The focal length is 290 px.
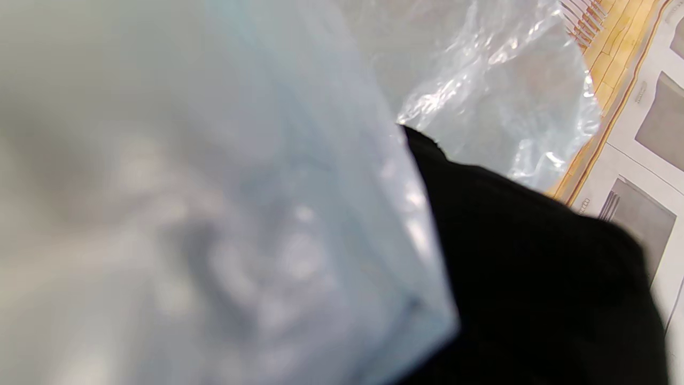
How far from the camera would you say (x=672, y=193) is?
45.7 cm

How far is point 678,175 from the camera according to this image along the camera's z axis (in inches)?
18.40

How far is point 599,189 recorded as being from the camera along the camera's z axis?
455 mm

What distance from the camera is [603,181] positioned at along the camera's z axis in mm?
460

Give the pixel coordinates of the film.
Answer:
(225, 203)

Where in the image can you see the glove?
(535,267)

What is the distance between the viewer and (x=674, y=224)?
0.439m

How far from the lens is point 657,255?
0.425 meters

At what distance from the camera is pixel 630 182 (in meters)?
0.461

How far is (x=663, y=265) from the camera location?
0.420 metres
